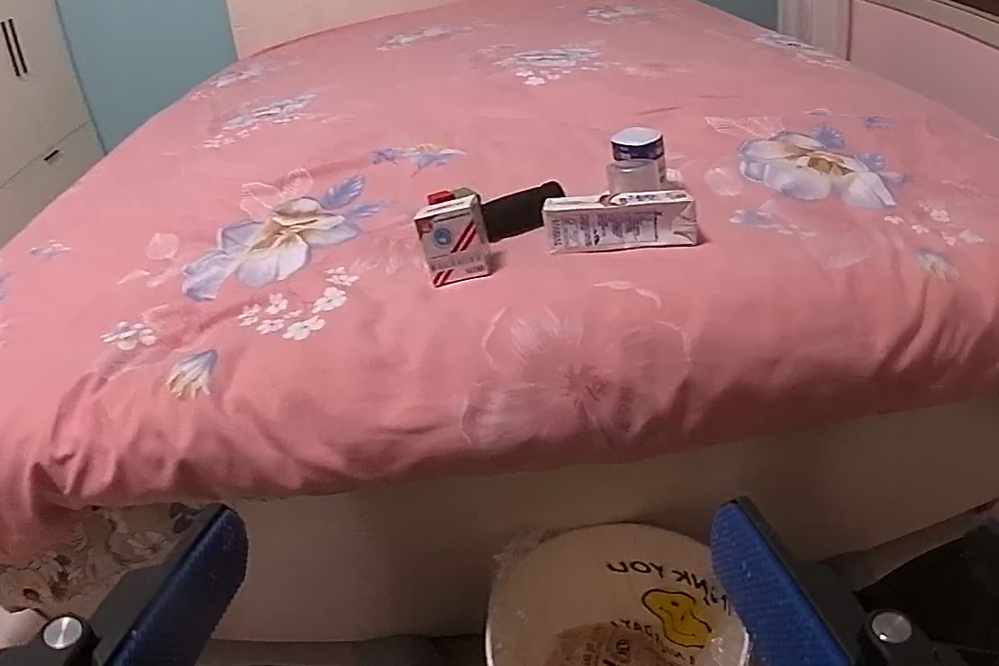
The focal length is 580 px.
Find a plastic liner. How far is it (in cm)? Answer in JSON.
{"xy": [617, 652], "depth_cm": 67.6}
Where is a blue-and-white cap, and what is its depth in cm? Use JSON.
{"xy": [636, 147], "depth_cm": 49.4}
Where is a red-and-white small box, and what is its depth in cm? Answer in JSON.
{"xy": [454, 246], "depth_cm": 42.3}
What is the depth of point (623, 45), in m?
1.12
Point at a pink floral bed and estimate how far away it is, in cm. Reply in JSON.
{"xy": [572, 324], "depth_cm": 37.6}
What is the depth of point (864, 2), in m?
1.47
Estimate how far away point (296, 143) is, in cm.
84.6
